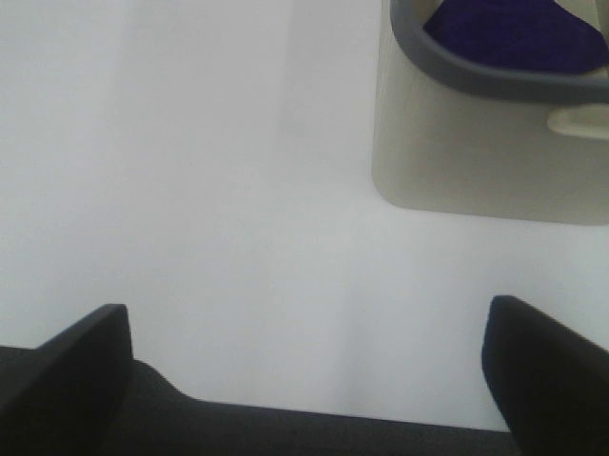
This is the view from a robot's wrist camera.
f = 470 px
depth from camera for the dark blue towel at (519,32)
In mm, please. 463
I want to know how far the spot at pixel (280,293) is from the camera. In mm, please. 388
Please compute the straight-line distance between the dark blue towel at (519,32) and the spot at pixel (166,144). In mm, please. 352
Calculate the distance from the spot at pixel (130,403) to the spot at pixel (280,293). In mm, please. 136
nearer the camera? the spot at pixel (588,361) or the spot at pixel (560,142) spot at pixel (588,361)
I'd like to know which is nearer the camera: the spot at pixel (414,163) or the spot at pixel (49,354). spot at pixel (49,354)
